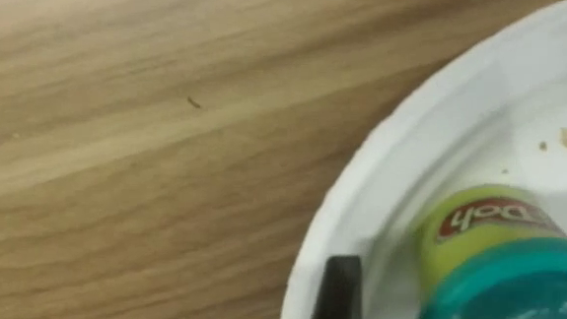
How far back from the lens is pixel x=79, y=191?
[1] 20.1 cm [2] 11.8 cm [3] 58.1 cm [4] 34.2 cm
[1] 20.1 cm
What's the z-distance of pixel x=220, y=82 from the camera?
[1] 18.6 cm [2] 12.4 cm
[1] 18.6 cm
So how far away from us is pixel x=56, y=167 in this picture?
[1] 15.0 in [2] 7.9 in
[2] 7.9 in
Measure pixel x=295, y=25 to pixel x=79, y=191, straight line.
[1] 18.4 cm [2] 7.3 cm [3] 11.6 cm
[2] 7.3 cm
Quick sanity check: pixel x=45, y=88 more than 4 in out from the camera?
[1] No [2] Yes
[2] Yes
